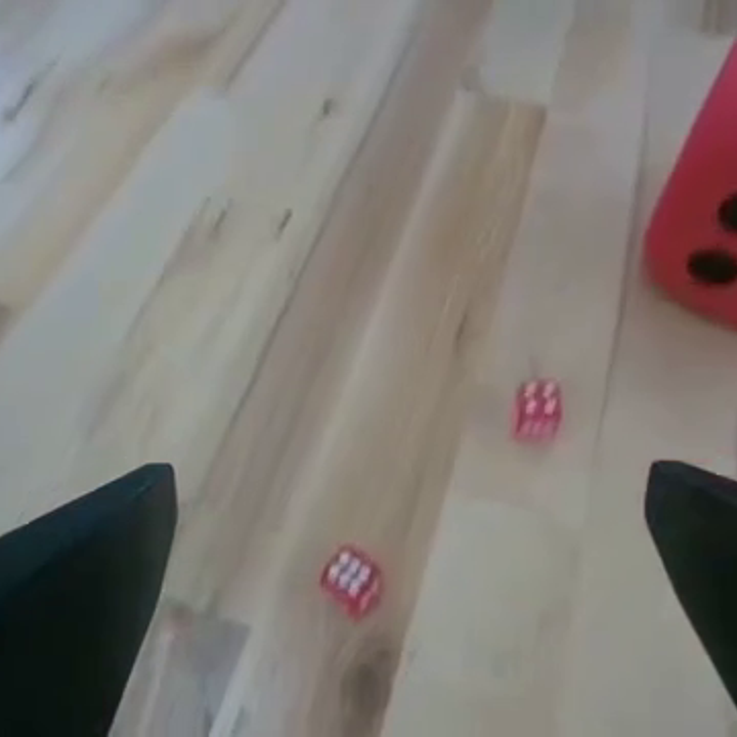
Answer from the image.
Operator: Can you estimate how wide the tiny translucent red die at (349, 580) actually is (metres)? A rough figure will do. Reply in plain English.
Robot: To grasp the tiny translucent red die at (349, 580), the gripper must open about 0.02 m.
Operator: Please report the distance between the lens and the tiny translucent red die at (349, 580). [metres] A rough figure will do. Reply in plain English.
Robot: In camera coordinates, the tiny translucent red die at (349, 580) has a depth of 0.19 m.
